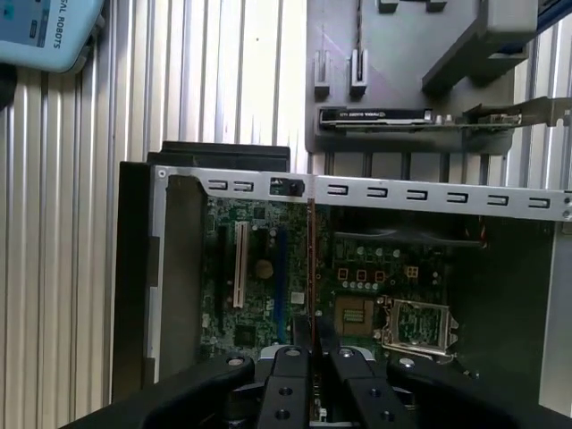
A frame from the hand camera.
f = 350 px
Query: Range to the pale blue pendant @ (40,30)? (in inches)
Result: 13.6
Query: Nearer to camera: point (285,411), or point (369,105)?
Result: point (285,411)
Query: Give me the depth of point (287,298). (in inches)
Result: 14.3
